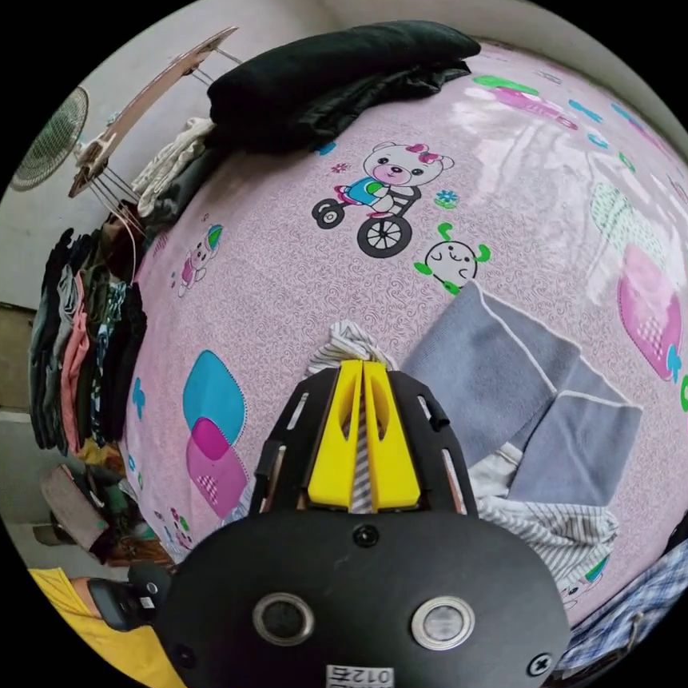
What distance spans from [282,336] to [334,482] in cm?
18.9

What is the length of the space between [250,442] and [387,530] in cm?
22.8

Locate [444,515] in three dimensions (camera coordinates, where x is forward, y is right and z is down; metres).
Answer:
(0.042, 0.025, 0.043)

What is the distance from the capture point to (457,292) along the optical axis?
0.170m

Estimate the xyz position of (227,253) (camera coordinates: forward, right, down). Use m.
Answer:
(0.302, -0.176, -0.137)

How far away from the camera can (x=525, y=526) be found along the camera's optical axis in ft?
0.316

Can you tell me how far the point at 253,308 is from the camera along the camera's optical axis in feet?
0.835

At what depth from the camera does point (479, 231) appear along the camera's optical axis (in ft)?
0.556

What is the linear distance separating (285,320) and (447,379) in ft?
0.549

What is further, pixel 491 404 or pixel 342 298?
pixel 342 298

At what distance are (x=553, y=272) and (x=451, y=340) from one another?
12.0 cm

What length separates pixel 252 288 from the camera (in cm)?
26.2

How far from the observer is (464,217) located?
0.581 feet

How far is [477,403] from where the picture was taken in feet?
0.452

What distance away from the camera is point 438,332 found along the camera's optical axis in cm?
15.7

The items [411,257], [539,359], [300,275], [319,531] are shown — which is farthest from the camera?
[300,275]

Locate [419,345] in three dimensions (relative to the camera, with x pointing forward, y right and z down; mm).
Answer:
(160, 56, 1)

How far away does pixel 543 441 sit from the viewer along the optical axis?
4.48 inches

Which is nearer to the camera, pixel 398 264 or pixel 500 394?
pixel 500 394

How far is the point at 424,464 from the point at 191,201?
0.693 metres

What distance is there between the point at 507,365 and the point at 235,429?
282 millimetres

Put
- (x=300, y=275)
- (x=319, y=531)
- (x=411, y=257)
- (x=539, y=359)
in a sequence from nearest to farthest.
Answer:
(x=319, y=531), (x=539, y=359), (x=411, y=257), (x=300, y=275)
